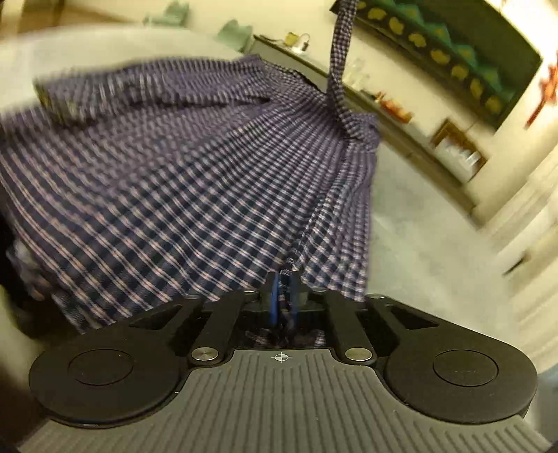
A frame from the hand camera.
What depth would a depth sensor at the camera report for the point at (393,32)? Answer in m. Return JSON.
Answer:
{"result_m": 1.17}
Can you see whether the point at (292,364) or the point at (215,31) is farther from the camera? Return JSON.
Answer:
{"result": "point at (215,31)"}
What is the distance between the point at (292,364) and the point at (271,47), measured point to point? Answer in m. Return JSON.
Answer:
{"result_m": 1.72}
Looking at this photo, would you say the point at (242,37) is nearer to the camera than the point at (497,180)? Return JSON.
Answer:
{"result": false}
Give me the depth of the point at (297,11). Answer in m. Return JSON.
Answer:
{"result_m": 1.39}
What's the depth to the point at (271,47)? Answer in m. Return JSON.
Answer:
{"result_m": 1.34}
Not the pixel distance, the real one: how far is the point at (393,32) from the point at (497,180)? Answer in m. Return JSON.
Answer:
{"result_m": 1.20}
